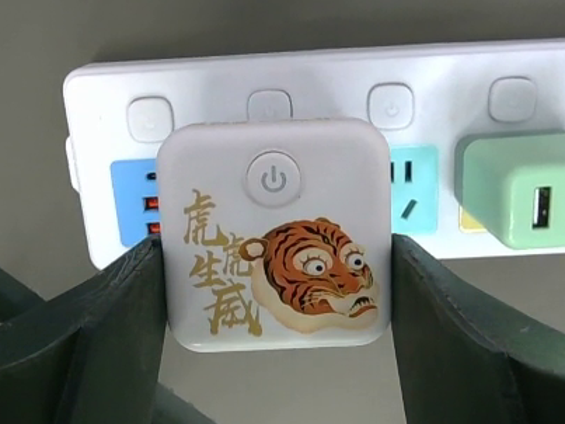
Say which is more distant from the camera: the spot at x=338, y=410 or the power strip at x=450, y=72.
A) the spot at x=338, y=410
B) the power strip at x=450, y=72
A
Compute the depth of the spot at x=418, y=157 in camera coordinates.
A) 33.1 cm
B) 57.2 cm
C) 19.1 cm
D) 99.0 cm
C
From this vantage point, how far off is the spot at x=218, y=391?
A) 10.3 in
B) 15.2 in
A
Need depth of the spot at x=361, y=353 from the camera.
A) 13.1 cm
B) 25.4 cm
B
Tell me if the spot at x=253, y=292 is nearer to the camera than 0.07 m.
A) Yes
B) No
B
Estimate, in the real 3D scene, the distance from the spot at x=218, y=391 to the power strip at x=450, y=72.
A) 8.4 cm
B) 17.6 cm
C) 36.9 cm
B
